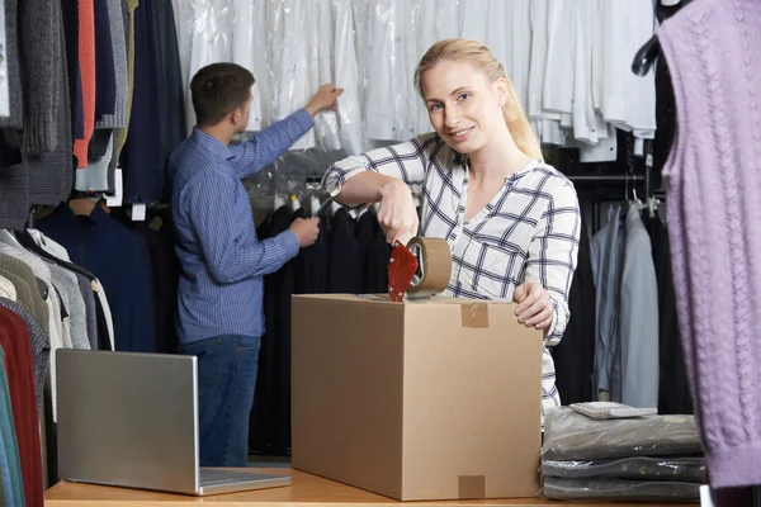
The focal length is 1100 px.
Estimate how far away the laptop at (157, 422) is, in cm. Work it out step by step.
Endpoints: (58, 464), (290, 477)
True size ≈ 37.8 cm
Size in the image = √((290 - 58)² + (477 - 464)²) = 232 px
Depth = focal length · true size / size in the image = 1100 · 37.8 / 232 = 179.2 cm
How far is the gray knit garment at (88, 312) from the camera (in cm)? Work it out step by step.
Endpoints: (82, 276), (95, 349)
True size ≈ 23.3 cm
Size in the image = √((95 - 82)² + (349 - 276)²) = 74 px
Depth = focal length · true size / size in the image = 1100 · 23.3 / 74 = 346.4 cm
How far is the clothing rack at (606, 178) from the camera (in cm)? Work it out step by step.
Endpoints: (568, 178), (644, 177)
True size ≈ 29.4 cm
Size in the image = √((644 - 568)² + (178 - 177)²) = 76 px
Depth = focal length · true size / size in the image = 1100 · 29.4 / 76 = 425.5 cm
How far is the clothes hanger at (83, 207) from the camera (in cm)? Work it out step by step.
Endpoints: (68, 202), (98, 202)
True size ≈ 11.3 cm
Size in the image = 98 - 68 = 30 px
Depth = focal length · true size / size in the image = 1100 · 11.3 / 30 = 414.3 cm
